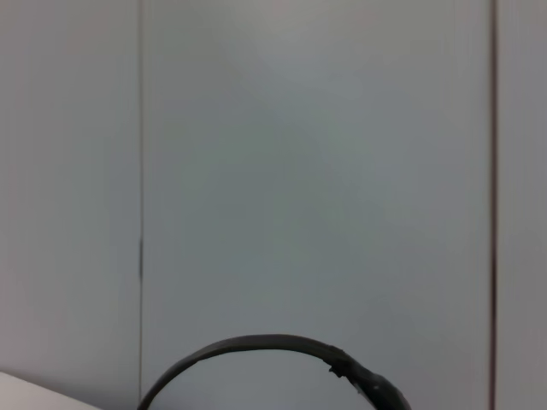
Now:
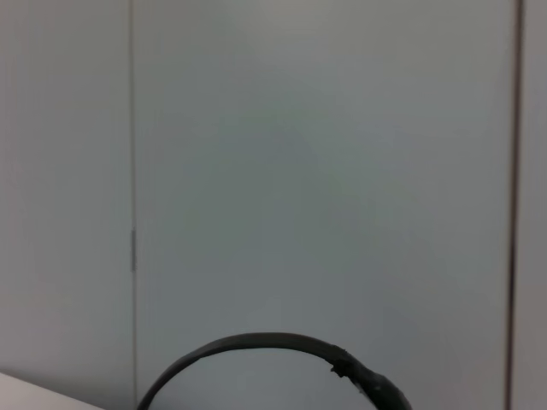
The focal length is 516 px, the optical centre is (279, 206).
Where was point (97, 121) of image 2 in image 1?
[112, 139]
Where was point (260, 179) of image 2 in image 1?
[263, 197]
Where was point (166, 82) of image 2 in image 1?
[179, 104]
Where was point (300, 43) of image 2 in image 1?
[304, 71]
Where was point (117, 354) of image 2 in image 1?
[122, 362]
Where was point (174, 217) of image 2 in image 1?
[182, 231]
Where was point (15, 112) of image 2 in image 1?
[36, 128]
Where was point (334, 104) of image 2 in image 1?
[334, 128]
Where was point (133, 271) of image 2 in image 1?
[141, 281]
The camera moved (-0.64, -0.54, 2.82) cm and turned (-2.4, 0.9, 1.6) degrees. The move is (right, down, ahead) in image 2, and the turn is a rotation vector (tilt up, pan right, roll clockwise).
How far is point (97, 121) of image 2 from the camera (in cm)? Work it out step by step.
In image 1: (112, 139)
Lens distortion: small
Corrected for the turn = (112, 139) rotated by (2.4, -0.9, -1.6) degrees = (100, 121)
Parallax in x = 100 - 97 = 3 px, too small to triangulate
Estimated depth ≈ 59.1 cm
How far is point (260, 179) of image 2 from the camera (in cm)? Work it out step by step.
In image 1: (263, 197)
Lens distortion: small
Corrected for the turn = (263, 197) rotated by (2.4, -0.9, -1.6) degrees = (254, 176)
Parallax in x = 254 - 260 = -6 px, too small to triangulate
Estimated depth ≈ 48.3 cm
